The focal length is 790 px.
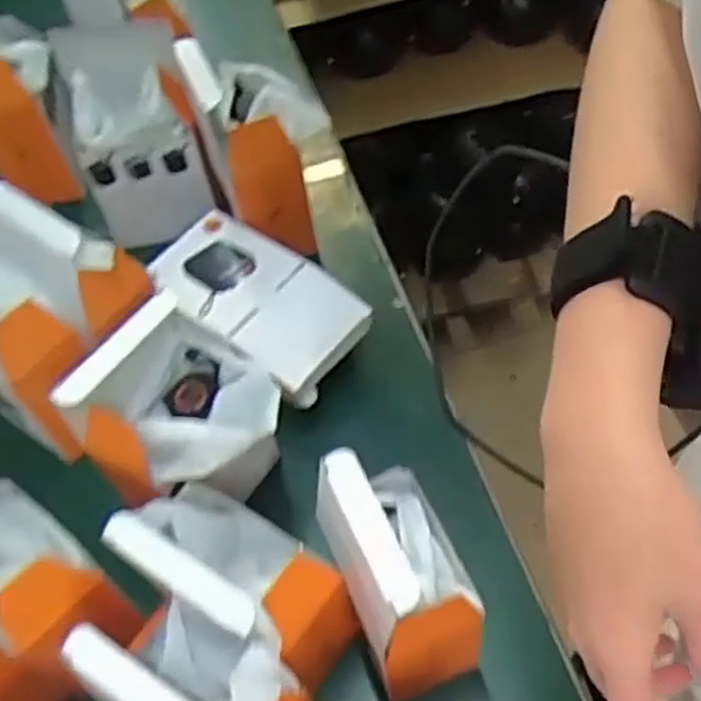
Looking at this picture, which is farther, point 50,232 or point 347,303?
point 347,303

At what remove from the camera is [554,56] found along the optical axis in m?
1.393

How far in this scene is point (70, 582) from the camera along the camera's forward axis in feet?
1.435

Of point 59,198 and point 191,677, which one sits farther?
point 59,198

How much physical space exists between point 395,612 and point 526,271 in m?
1.245

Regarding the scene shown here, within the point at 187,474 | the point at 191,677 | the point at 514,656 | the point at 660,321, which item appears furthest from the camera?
the point at 514,656

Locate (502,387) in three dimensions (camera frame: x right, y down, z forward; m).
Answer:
(0.304, 0.075, 1.568)

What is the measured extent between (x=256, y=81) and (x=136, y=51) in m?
0.106

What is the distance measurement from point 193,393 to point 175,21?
15.45 inches

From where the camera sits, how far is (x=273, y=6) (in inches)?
47.50

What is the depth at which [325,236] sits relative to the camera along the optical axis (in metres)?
0.758

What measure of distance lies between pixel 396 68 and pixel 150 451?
42.16 inches

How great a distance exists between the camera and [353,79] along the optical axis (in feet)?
4.403

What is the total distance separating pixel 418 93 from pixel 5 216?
935 millimetres

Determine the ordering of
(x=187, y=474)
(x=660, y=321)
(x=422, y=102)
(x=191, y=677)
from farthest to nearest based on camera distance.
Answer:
(x=422, y=102), (x=187, y=474), (x=191, y=677), (x=660, y=321)

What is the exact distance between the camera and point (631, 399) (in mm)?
285

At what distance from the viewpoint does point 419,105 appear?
1.349 meters

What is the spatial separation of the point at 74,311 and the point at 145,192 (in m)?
0.196

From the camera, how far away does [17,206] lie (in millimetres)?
559

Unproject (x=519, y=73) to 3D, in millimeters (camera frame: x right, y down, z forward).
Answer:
(287, -463, 1380)

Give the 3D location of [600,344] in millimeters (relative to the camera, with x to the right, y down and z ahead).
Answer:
(94, -2, 292)

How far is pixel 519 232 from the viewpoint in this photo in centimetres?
147.3

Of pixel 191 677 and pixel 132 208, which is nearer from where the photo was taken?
pixel 191 677
